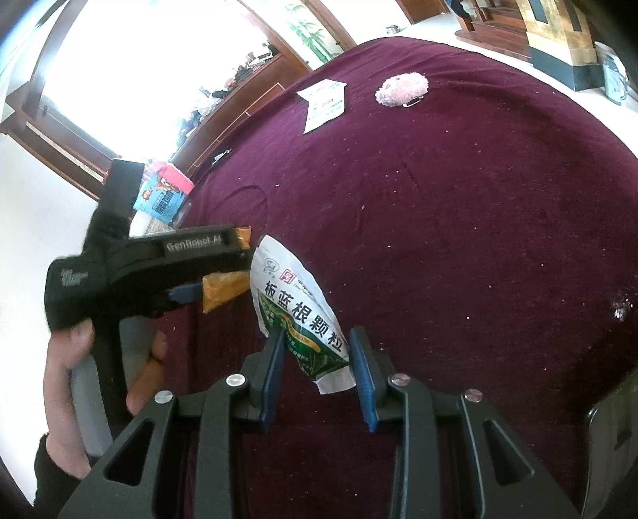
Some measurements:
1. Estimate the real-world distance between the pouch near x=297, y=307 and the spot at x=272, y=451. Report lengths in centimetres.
Looks like 10.4 centimetres.
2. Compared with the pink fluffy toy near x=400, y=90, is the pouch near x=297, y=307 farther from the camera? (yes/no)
No
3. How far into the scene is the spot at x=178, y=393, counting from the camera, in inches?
8.6 inches, roughly.
